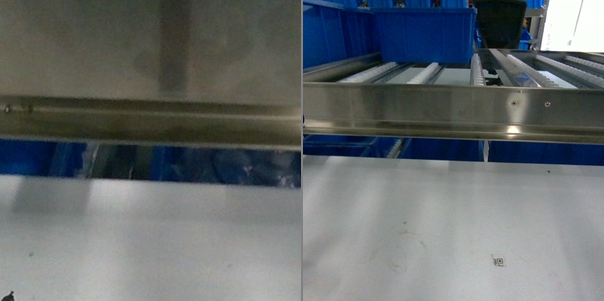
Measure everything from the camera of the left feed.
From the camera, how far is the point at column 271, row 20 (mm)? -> Close to 244 millimeters.
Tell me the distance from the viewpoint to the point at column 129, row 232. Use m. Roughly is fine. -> 0.36 meters.
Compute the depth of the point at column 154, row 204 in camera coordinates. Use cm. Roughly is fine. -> 37 centimeters.
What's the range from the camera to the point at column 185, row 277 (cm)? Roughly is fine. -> Approximately 33 centimeters.
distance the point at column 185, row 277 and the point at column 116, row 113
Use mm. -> 117 millimeters or so.
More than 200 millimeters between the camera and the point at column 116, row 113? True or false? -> True
